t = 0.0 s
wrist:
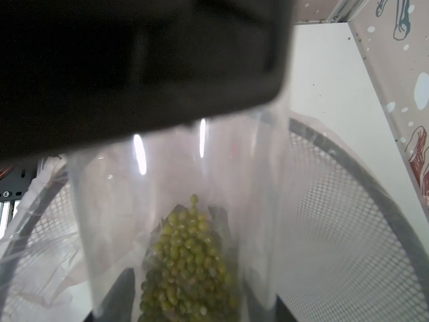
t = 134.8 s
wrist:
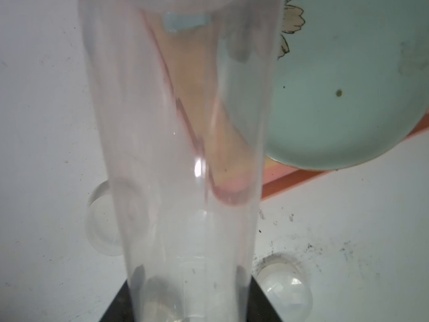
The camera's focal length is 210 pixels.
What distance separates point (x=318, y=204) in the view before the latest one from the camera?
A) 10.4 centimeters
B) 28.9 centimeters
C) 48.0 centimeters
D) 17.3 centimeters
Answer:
D
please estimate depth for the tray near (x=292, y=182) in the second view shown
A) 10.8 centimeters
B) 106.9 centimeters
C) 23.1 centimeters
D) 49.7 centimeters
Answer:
C
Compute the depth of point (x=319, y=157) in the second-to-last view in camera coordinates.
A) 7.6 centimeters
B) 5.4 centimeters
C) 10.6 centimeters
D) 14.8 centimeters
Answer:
D
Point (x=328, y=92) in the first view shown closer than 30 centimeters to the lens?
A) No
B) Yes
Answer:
A
